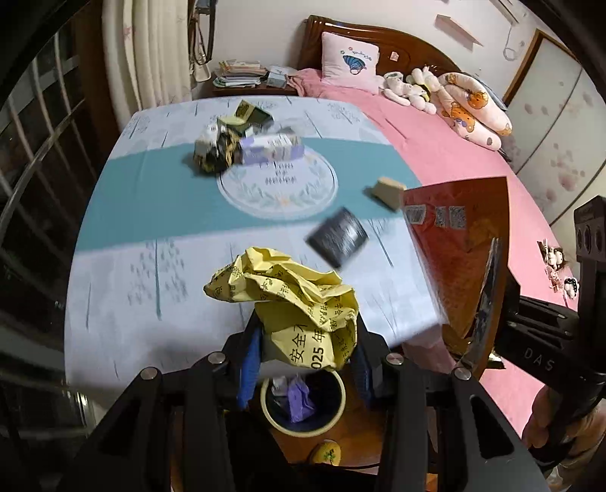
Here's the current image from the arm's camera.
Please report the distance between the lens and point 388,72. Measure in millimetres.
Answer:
Roughly 1205 mm from the viewpoint.
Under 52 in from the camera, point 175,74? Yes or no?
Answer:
Yes
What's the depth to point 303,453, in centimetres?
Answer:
The depth is 64.5 cm.
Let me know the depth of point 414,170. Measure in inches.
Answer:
It's roughly 28.6 in from the lens.
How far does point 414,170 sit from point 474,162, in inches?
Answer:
approx 29.0 in
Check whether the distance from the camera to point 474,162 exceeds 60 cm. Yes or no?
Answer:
Yes
